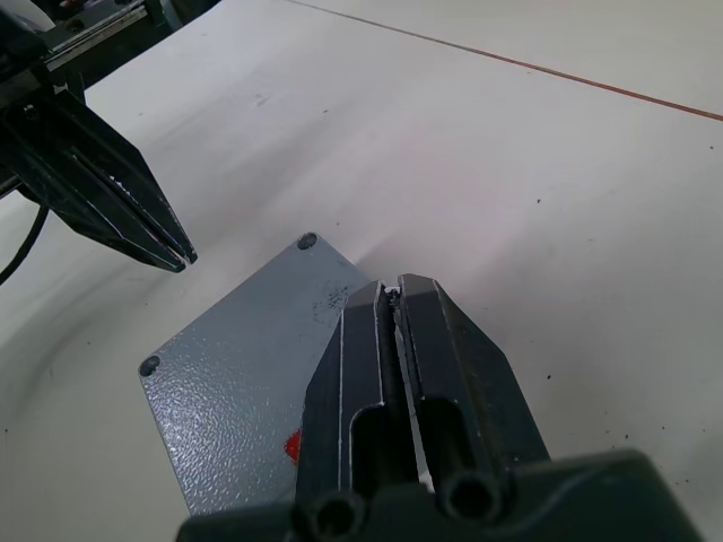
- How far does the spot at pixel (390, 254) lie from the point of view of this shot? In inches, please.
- around 7.7 inches
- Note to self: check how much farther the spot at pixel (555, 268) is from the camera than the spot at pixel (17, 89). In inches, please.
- around 1.7 inches
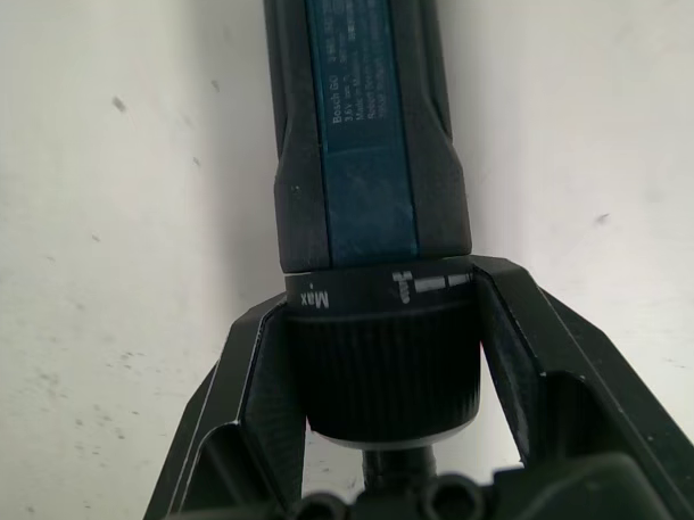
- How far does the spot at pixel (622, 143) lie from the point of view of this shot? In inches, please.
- around 4.3 inches
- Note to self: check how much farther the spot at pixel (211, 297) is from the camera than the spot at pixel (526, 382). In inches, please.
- around 2.8 inches
